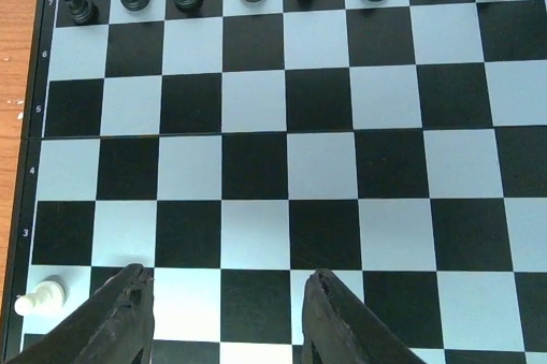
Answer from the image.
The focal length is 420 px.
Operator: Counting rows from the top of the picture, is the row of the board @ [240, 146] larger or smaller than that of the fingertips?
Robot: Smaller
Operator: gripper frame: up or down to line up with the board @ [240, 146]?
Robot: down
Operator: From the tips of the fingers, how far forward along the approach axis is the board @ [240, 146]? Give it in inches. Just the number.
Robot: 4.4
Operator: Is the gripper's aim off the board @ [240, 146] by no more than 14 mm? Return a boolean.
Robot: False
